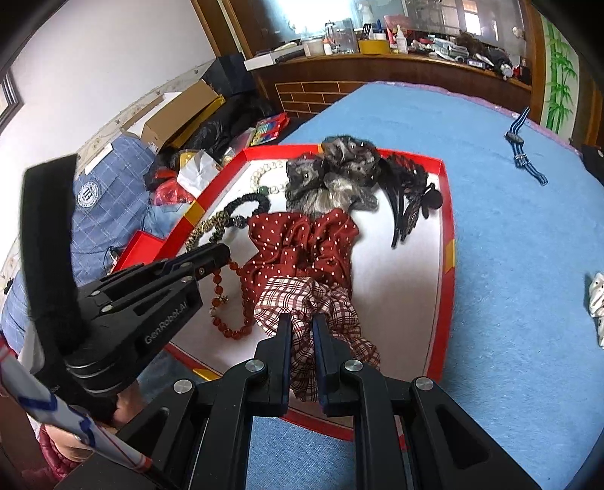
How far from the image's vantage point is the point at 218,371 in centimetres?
15.9

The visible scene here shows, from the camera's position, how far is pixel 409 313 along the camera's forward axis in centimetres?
15.2

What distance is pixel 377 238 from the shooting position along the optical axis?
192 mm

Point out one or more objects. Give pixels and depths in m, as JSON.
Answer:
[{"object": "dotted scrunchie", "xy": [302, 249], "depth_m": 0.172}, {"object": "plaid scrunchie", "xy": [302, 305], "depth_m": 0.115}]

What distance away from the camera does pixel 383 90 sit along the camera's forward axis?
0.433 m

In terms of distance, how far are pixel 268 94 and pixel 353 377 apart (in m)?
1.301

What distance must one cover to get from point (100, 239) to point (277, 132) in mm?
960

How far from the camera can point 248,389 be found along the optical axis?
66 mm

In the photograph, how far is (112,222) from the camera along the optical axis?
32.48 inches

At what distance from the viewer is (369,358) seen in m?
0.122

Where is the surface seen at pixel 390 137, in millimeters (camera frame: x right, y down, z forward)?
(140, -188, 296)

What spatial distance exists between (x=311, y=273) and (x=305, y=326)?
5.3 cm

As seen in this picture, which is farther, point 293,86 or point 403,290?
point 293,86

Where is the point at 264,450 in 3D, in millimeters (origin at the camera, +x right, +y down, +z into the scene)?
(-24, 136, 123)

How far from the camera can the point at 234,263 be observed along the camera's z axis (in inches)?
8.25

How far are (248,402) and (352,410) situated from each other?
34 millimetres

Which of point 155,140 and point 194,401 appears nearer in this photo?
point 194,401

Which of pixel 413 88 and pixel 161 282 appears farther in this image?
pixel 413 88
